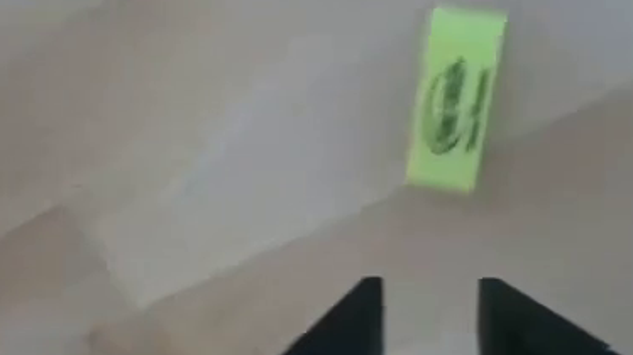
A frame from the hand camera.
The longest side of the small yellow-green eraser is approximately 5 cm.
A gripper closing on the small yellow-green eraser needs an opening of about 2 cm.
The small yellow-green eraser appears at a camera distance of 16 cm.
